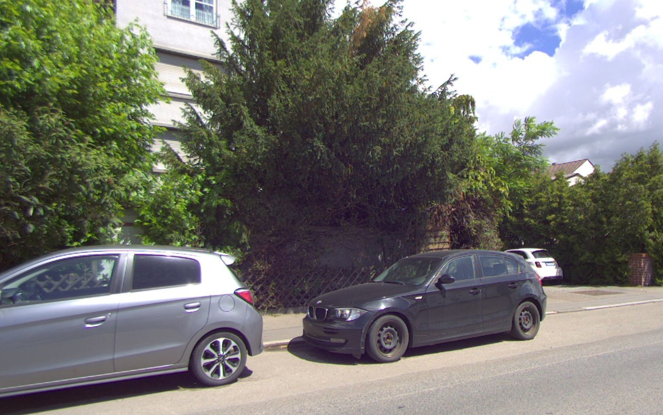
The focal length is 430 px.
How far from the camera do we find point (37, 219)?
7.06m

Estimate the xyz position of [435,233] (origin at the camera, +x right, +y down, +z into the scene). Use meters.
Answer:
(2.70, 0.63, 10.81)

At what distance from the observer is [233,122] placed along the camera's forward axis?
927cm

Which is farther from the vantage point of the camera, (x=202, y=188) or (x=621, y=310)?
(x=621, y=310)

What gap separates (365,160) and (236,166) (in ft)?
8.36

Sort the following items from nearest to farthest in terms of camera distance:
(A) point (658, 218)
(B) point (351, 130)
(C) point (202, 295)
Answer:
1. (C) point (202, 295)
2. (B) point (351, 130)
3. (A) point (658, 218)

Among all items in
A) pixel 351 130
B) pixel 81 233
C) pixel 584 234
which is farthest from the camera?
pixel 584 234

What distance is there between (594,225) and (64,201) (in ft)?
58.3

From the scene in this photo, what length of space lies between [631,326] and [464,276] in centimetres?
358

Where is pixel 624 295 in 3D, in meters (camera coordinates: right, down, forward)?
(8.23, 2.37, 11.31)

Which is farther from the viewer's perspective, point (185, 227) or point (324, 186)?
point (324, 186)

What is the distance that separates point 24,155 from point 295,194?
442cm

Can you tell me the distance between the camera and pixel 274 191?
8.71m

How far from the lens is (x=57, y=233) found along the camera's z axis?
800 cm

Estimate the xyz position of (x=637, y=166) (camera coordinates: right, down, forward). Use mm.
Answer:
(12266, -1593, 16383)

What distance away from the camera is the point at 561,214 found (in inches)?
684

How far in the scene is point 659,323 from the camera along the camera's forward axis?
24.4 feet

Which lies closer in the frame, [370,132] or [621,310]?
[370,132]

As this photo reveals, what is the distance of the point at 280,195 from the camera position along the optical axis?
351 inches

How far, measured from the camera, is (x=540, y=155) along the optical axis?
13.6 meters

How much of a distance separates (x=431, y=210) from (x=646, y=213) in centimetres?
993

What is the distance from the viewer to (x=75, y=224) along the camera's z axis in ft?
24.4

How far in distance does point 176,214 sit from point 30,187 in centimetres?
223
